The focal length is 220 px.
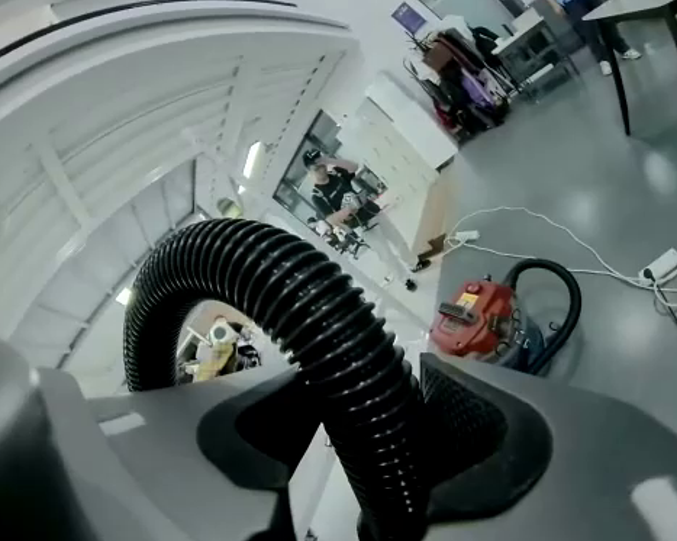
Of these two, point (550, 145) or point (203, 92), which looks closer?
point (550, 145)

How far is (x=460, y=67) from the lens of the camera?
186.5 centimetres

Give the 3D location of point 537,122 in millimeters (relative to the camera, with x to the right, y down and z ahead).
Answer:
(1941, -1447, 1341)

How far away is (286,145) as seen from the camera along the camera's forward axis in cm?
469.3

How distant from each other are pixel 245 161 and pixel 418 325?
3.30 meters

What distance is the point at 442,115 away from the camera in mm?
2594

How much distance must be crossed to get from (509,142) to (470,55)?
158.9 centimetres

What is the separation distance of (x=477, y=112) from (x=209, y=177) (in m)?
4.17

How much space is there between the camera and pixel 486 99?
1.96 meters

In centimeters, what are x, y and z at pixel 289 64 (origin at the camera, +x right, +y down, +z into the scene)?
(-82.1, -289.9, 236.7)

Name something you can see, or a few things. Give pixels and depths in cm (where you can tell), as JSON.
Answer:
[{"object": "hose", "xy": [241, 253]}, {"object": "vacuum cleaner", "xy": [476, 312], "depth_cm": 56.1}]

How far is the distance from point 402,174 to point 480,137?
4.963 ft

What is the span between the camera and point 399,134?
3033 millimetres

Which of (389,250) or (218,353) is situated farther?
(389,250)

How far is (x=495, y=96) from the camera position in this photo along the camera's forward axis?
1.96m

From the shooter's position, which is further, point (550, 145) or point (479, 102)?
point (479, 102)

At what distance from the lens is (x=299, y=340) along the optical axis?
0.283 ft

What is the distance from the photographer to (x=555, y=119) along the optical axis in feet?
3.65
